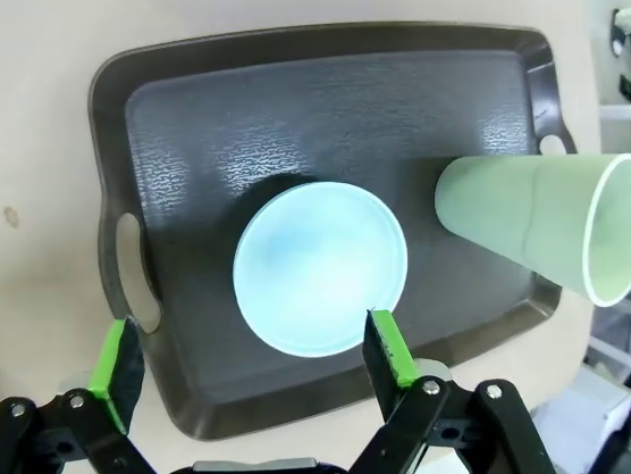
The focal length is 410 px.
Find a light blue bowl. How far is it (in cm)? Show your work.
Location: (320, 258)
Opposite edges: (257, 333), (380, 201)
Span in pixels = √((380 - 257)² + (333 - 201)²) = 180 px
Actual span ≈ 11.1 cm
Depth = focal length × actual span / span in pixels = 410 × 11.1 / 180 = 25.3 cm
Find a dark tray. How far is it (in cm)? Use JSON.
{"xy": [212, 124], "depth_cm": 27.4}
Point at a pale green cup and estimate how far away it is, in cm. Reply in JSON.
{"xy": [568, 217], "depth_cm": 17.8}
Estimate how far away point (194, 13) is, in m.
0.261
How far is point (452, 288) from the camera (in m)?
0.341
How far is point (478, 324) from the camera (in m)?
0.356
